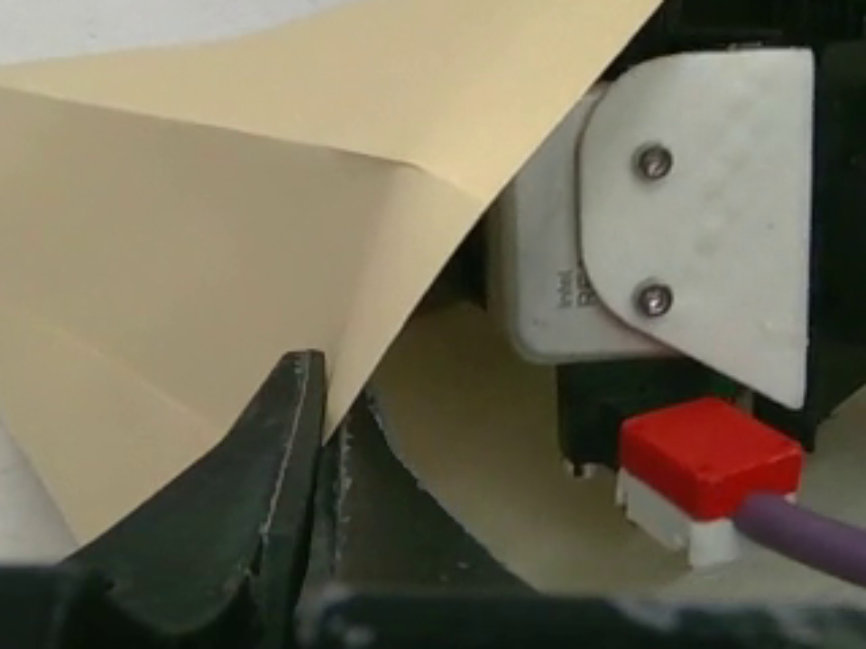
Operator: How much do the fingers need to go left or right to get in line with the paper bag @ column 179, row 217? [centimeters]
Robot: Estimate: 3.1 centimeters left.
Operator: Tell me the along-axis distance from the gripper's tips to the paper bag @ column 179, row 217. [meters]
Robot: Approximately 0.056 meters.
